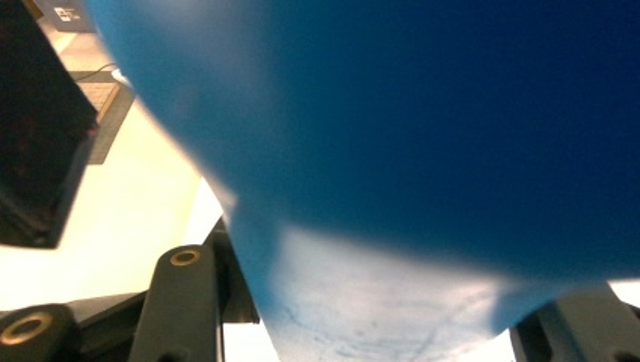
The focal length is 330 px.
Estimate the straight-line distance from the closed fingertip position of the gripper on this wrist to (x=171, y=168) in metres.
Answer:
1.218

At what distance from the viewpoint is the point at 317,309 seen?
0.227 ft

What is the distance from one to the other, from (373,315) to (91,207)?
4.059ft

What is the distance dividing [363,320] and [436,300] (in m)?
0.017

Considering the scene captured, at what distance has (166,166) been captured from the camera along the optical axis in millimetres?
1202

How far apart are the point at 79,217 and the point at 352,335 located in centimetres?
122.0

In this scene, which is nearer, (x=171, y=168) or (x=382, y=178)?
(x=382, y=178)

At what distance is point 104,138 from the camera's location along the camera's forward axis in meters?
1.245

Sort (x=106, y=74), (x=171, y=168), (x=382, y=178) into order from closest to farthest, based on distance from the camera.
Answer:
(x=382, y=178) < (x=171, y=168) < (x=106, y=74)

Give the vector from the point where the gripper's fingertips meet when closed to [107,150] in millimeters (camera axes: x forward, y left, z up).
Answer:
(1093, 791, 120)

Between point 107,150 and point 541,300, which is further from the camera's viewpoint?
point 107,150

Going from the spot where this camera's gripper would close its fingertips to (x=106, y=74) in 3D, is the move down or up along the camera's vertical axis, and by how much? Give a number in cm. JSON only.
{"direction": "up", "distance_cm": 48.9}

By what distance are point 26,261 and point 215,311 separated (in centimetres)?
120.5

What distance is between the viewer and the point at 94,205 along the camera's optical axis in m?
1.055

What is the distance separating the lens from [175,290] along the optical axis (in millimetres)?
65

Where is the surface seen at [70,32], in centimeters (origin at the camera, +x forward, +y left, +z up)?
(172.7, 132.2, 78.7)

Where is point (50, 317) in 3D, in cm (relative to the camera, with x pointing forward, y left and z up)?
(5.9, 4.8, -2.5)

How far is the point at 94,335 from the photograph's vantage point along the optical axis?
62 millimetres

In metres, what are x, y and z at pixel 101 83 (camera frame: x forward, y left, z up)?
(1.434, 0.958, 0.427)

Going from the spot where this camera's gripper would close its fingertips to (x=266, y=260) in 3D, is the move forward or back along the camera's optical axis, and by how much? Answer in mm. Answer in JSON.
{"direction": "back", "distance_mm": 49}

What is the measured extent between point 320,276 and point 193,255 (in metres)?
0.033

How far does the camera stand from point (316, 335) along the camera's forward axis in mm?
79

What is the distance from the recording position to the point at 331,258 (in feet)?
0.186

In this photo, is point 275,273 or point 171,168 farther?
point 171,168

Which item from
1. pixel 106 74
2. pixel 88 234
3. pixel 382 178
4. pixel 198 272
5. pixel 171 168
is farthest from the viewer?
pixel 106 74

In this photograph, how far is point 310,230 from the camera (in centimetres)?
5.4

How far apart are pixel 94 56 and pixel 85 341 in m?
1.941
